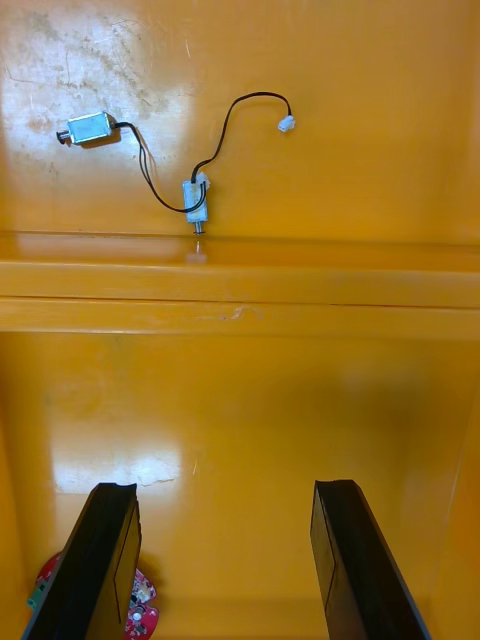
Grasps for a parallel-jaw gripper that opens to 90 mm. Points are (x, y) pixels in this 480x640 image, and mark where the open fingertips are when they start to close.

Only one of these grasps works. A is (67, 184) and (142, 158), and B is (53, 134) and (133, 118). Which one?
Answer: B

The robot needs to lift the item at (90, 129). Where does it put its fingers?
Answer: [[82, 95], [105, 163]]

